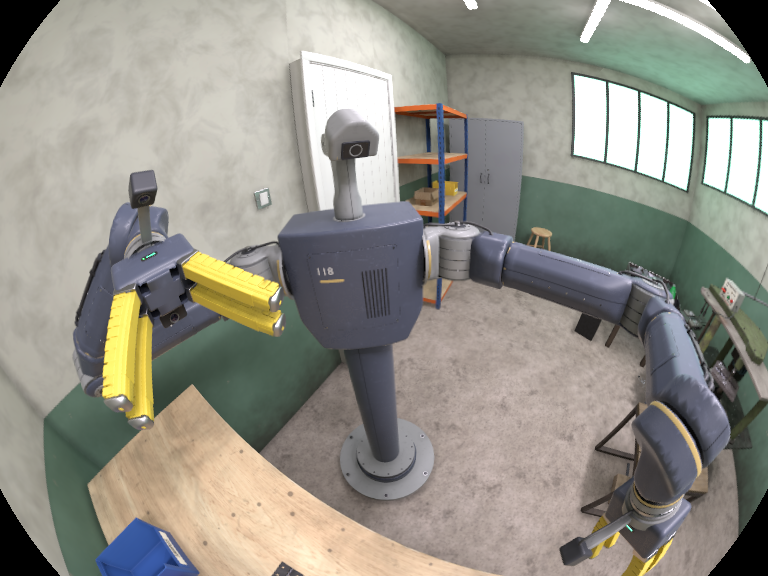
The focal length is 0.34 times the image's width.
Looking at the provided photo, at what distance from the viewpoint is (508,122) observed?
231.5cm

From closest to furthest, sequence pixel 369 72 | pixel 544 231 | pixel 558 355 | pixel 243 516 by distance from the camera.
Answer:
pixel 243 516 → pixel 369 72 → pixel 558 355 → pixel 544 231

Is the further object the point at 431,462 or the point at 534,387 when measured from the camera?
the point at 534,387

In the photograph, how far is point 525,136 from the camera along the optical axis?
262.8 cm

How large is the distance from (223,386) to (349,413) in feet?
2.774

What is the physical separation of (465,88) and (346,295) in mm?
3591

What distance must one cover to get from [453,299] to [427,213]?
0.975 meters

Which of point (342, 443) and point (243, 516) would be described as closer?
point (243, 516)

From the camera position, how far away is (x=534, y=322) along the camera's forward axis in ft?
7.098

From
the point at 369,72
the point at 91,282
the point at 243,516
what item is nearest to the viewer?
the point at 91,282

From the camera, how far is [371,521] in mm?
968

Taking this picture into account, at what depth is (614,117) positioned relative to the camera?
5.953 ft

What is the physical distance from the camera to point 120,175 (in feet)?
1.591

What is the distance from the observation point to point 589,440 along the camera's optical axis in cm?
112.0

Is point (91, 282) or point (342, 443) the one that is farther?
point (342, 443)

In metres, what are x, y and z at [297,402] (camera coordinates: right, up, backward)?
(-0.584, -0.773, -1.581)

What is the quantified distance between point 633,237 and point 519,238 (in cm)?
179.3

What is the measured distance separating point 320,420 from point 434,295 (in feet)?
5.059

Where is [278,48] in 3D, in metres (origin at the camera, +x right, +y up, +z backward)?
(-0.511, 1.160, -0.811)

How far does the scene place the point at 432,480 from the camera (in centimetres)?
115.2

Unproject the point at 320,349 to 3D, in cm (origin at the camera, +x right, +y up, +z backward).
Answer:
(-43.2, -41.9, -170.9)

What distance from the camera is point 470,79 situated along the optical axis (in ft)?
8.337

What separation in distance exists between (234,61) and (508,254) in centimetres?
126.5
